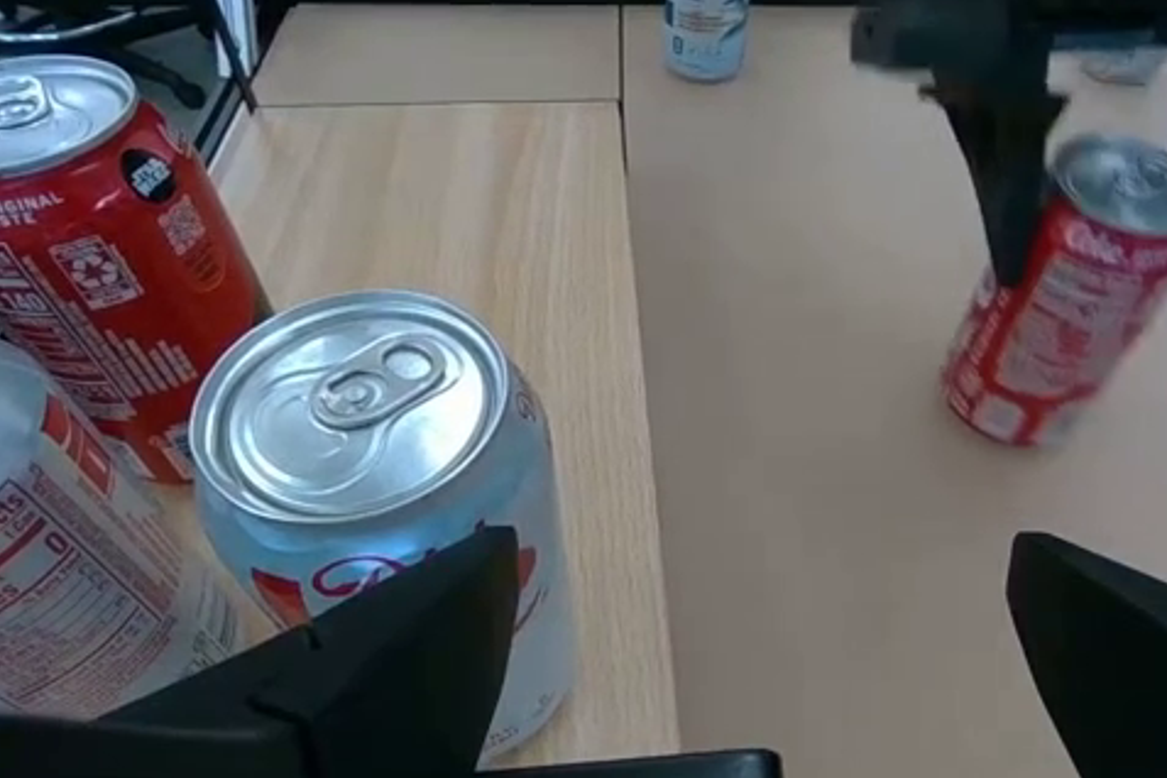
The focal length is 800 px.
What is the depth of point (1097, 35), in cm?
24.0
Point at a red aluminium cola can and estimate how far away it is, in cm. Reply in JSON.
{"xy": [1072, 285], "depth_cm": 29.1}
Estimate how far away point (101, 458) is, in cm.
18.4
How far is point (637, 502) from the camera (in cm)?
28.1
